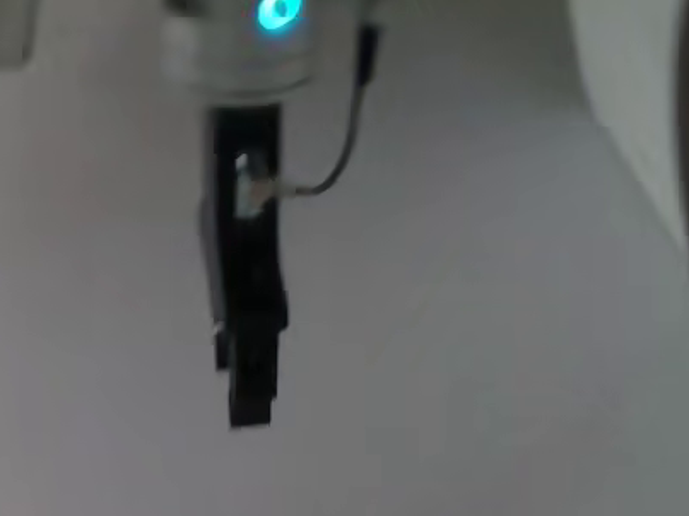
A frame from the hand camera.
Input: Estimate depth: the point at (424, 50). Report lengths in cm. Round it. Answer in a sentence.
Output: The range from the camera to the point at (424, 50) is 82 cm.
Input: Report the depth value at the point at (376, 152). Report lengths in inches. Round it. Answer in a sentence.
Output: Along the camera's viewing axis, the point at (376, 152) is 30 in out.
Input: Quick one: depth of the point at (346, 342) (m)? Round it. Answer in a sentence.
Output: The point at (346, 342) lies at roughly 0.67 m from the camera.
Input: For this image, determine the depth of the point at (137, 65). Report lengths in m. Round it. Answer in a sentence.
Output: The distance from the camera to the point at (137, 65) is 0.87 m.
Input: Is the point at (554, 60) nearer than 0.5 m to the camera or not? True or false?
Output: False.
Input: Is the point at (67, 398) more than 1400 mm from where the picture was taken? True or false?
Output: False.
